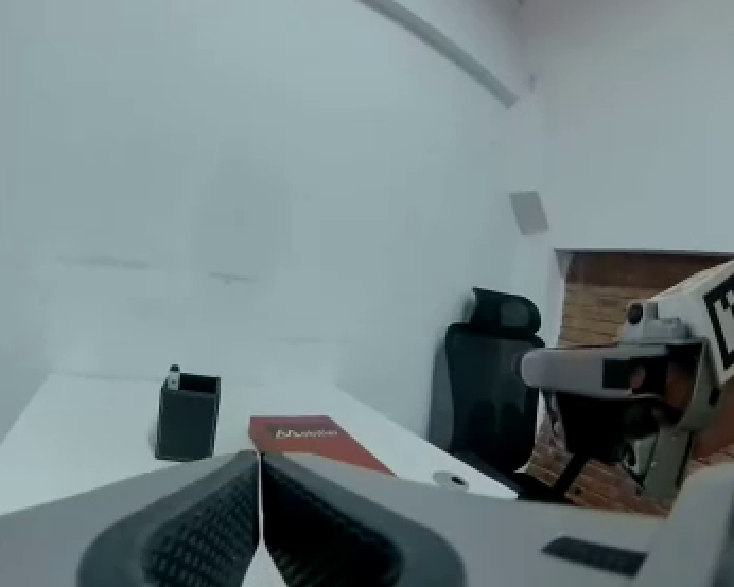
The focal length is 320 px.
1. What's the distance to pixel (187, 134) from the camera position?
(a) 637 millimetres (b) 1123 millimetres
(a) 637 millimetres
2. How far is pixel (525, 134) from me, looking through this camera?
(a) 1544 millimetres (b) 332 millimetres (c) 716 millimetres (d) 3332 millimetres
(a) 1544 millimetres
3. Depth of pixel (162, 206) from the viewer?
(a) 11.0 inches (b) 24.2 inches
(b) 24.2 inches
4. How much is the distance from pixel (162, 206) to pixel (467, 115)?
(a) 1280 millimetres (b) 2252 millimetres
(a) 1280 millimetres
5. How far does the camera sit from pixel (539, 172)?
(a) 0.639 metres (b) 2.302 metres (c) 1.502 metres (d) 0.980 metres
(c) 1.502 metres
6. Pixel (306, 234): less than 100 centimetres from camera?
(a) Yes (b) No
(a) Yes
